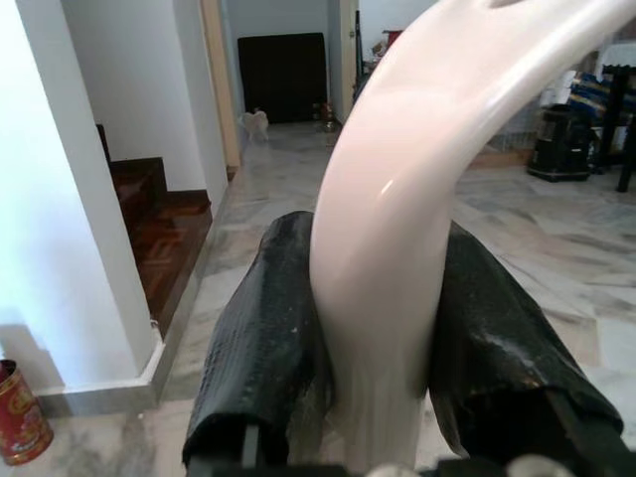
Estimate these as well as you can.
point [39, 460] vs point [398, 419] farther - point [39, 460]
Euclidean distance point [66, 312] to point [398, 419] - 104.1 cm
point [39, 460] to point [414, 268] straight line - 122.7 cm
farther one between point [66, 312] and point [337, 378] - point [66, 312]
